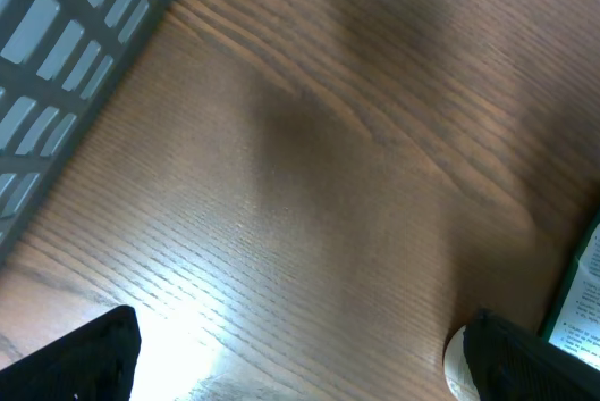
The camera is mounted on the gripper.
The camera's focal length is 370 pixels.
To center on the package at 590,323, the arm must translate right.
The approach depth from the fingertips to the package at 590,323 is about 13 cm.
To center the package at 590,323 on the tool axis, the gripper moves 21 cm to the right and 13 cm down.
